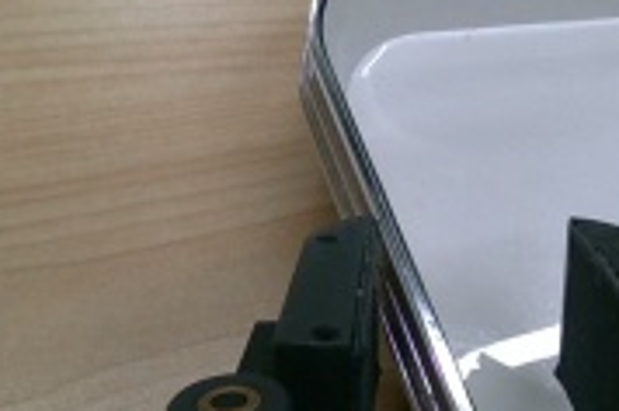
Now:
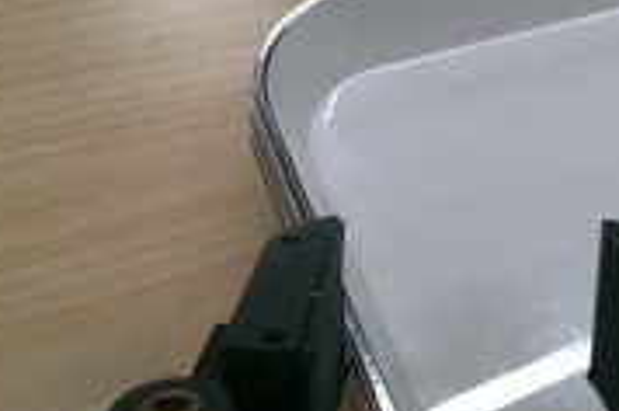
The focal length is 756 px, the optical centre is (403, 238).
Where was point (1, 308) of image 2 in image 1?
[5, 251]
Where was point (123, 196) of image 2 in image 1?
[145, 138]
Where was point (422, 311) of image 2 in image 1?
[471, 300]
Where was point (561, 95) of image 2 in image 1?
[617, 83]
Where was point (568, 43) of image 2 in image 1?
out of view
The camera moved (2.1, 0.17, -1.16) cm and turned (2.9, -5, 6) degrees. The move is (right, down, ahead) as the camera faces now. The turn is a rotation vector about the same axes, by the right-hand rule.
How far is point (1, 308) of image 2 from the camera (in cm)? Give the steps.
In image 1: (5, 251)
Lens distortion: small
Corrected for the turn = (5, 251) rotated by (-2.9, 5, -6) degrees = (90, 325)
Disparity in x = 90 - 1 = 89 px
Pixels from centre = 90 - 403 = -313 px
Depth = (focal length * move right - pixels from centre * move ahead) / disparity = (756 * 2.1 - (-313) * (-1.16)) / 89 = (1587.6 - 363.08) / 89 = 1224.52 / 89 = 13.8 cm
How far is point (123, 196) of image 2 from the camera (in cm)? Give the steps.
In image 1: (145, 138)
Lens distortion: small
Corrected for the turn = (145, 138) rotated by (-2.9, 5, -6) degrees = (211, 202)
Disparity in x = 211 - 123 = 88 px
Pixels from centre = 211 - 403 = -192 px
Depth = (focal length * move right - pixels from centre * move ahead) / disparity = (756 * 2.1 - (-192) * (-1.16)) / 88 = (1587.6 - 222.72) / 88 = 1364.88 / 88 = 15.5 cm
